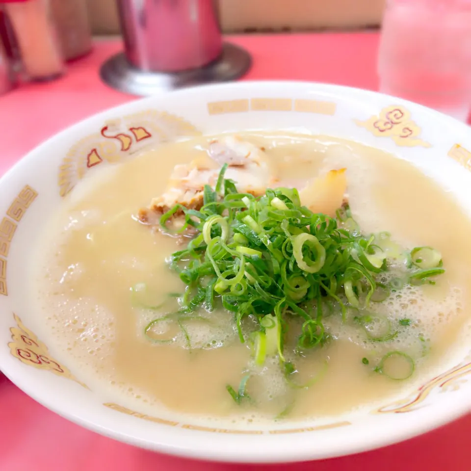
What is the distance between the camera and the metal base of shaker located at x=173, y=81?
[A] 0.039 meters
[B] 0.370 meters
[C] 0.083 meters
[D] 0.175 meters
[B]
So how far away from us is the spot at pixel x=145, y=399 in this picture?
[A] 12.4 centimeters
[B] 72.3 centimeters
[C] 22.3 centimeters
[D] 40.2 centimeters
[C]
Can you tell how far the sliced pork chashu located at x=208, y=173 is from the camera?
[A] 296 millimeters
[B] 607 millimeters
[A]
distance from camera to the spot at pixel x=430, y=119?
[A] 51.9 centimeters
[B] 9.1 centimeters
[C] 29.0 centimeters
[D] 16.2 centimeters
[C]
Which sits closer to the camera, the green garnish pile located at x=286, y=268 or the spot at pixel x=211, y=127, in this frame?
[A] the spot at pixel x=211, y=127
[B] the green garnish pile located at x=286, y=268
[B]
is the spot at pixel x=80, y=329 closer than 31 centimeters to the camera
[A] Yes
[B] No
[A]
